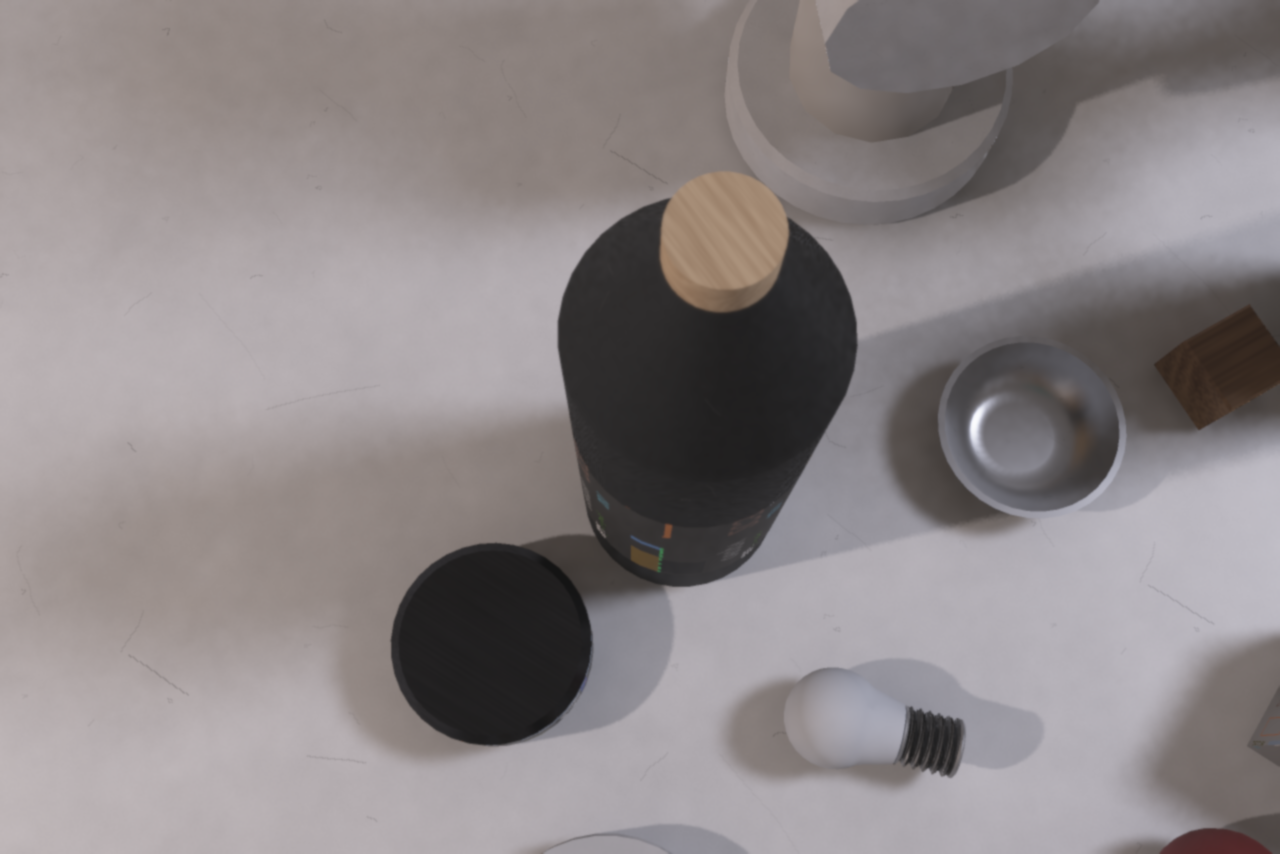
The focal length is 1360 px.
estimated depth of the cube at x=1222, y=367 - 60.1 centimeters.
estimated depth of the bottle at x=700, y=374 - 35.6 centimeters.
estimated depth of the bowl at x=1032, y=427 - 62.7 centimeters.
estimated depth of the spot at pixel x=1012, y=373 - 62.8 centimeters.
